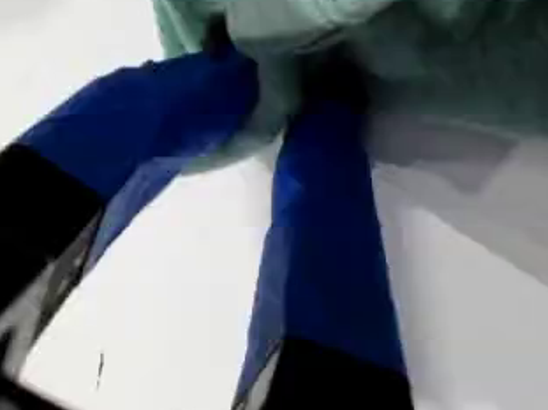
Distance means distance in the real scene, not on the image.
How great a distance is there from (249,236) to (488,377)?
0.203 ft

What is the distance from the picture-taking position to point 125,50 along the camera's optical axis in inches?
7.90

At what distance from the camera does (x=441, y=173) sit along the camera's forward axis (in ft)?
0.495

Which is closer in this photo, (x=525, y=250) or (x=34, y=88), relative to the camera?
(x=525, y=250)

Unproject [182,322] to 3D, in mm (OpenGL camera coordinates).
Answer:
(-24, -31, -225)

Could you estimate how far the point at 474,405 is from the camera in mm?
164

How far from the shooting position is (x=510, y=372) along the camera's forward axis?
15.6cm

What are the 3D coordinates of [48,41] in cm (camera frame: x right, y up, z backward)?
(-5.8, 4.2, -22.3)

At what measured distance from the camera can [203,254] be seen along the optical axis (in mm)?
209

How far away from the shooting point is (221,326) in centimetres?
21.3

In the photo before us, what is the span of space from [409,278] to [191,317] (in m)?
0.075

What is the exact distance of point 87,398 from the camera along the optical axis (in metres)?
0.279

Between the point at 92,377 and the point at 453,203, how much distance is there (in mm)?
157

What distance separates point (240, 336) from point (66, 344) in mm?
89

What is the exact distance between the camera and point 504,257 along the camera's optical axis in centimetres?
14.8

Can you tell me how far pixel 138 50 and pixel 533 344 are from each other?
10.7cm

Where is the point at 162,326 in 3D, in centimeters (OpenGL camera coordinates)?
(-3.0, -3.2, -23.2)

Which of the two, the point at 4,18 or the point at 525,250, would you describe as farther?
the point at 4,18

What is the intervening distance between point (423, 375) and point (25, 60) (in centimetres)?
13.6

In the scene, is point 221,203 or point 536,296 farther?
point 221,203

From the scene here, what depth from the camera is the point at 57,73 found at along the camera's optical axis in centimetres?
22.5
